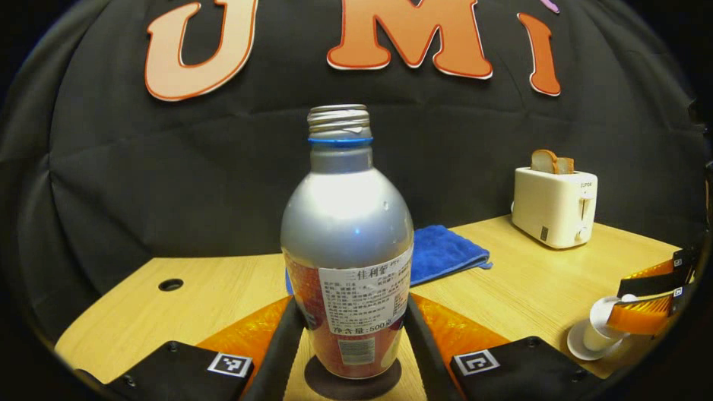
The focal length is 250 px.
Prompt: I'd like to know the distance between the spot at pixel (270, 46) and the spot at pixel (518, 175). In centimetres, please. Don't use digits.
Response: fifty-five centimetres

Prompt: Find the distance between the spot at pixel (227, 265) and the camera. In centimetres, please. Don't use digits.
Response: forty-one centimetres

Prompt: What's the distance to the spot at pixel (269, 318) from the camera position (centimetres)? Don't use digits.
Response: ten centimetres

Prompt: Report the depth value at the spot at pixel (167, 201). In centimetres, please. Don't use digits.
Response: thirty-eight centimetres

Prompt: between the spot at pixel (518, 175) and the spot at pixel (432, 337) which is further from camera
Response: the spot at pixel (518, 175)

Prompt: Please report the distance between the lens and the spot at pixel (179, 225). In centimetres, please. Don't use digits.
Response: forty-one centimetres

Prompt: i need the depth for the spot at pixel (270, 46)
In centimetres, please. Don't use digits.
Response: thirty-two centimetres

